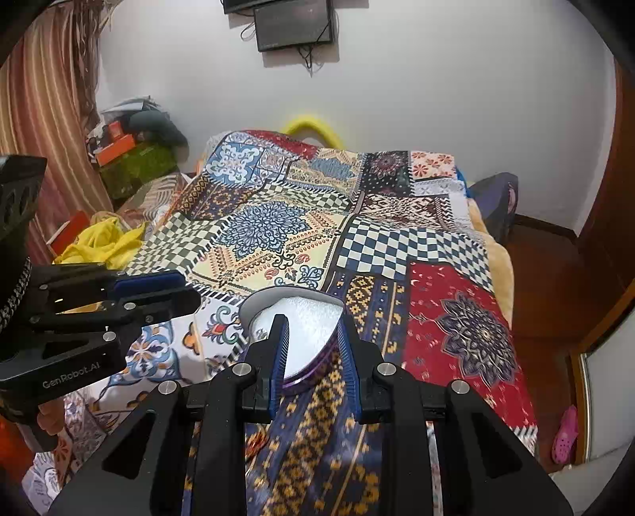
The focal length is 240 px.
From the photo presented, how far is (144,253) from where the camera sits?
416mm

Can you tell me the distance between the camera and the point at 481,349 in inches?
7.19

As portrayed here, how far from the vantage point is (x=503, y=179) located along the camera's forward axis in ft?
3.016

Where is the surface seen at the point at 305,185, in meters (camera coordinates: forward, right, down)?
(0.547, -0.009, -0.178)

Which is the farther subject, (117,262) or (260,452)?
(117,262)

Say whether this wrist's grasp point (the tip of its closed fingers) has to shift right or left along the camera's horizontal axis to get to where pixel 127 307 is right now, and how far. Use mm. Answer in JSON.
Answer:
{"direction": "left", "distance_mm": 99}

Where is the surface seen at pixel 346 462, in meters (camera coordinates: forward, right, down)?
(0.132, 0.027, 0.144)

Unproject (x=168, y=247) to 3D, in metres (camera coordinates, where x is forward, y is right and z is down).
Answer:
(0.393, -0.254, -0.027)

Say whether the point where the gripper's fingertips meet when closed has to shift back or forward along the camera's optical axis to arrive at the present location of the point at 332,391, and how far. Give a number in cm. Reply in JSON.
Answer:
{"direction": "forward", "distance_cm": 5.3}

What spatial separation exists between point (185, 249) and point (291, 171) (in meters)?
0.340

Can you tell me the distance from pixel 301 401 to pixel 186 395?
0.459 ft

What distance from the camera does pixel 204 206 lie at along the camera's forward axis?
1.663ft

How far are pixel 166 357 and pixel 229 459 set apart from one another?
230 millimetres

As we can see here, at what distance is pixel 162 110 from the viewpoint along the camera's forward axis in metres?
1.277

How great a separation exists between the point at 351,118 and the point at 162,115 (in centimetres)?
124.2

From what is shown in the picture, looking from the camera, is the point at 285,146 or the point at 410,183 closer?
the point at 410,183

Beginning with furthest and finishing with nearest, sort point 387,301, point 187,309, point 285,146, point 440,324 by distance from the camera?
point 285,146 → point 387,301 → point 440,324 → point 187,309

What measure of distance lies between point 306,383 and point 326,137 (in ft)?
4.307

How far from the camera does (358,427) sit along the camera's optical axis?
0.153 m

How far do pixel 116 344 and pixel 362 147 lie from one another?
4.618 ft

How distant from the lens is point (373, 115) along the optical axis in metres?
1.099

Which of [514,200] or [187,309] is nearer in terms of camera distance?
[187,309]

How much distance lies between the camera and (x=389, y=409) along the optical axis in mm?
62

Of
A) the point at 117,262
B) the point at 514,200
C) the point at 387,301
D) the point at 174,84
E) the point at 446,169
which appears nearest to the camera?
the point at 387,301

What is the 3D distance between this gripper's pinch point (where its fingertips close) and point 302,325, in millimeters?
86

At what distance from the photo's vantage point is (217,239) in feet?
1.117

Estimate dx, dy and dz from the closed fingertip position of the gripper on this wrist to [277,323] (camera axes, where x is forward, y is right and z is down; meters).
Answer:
(-0.019, -0.016, -0.008)
